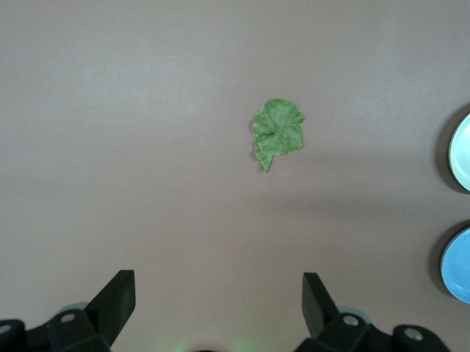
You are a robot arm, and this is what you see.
To aim at the green lettuce @ (277, 135), where should the TCP go, across and up or down? Use a full sentence. Answer: To aim the arm at the green lettuce @ (277, 135), jog it 91 millimeters to the right and 114 millimeters up.
Along the tool's pointing axis, how far past the tip is the green lettuce @ (277, 135)? Use a full sentence. Answer: Along the tool axis, the green lettuce @ (277, 135) sits beyond the tool tip by 418 millimeters.
